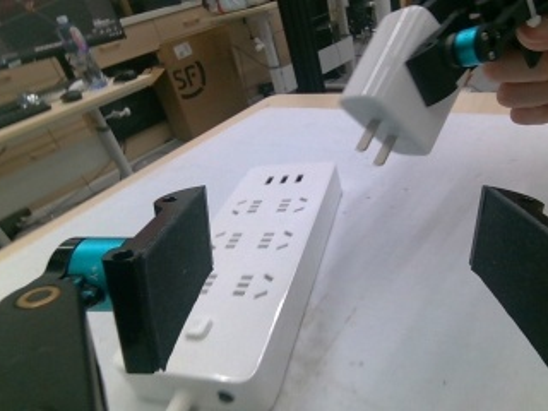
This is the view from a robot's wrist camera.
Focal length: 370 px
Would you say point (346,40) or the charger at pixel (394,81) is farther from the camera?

point (346,40)

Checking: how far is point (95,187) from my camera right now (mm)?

2070 mm

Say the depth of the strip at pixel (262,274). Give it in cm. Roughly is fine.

23 cm

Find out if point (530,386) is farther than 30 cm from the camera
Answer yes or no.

no

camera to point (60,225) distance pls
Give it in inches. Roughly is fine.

17 in

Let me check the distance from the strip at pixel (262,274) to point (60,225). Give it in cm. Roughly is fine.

31 cm

